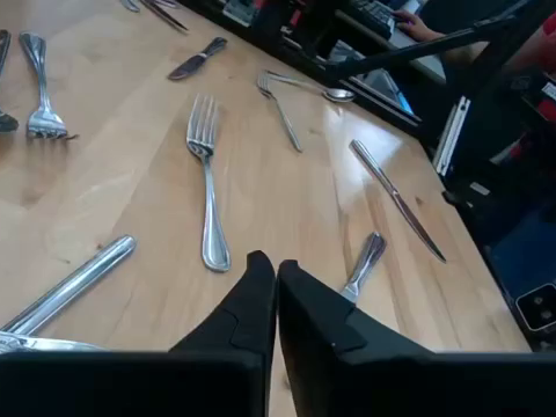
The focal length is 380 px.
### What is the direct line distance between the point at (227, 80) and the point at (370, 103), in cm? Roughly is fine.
About 33 centimeters apart.

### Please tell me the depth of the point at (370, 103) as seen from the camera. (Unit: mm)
Roughly 726 millimeters.

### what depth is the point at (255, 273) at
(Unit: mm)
Around 93 millimeters.

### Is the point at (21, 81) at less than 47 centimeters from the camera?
Yes

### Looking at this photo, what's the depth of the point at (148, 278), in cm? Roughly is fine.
Maybe 22 centimeters.

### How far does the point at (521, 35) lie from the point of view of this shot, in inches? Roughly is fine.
About 25 inches from the camera.

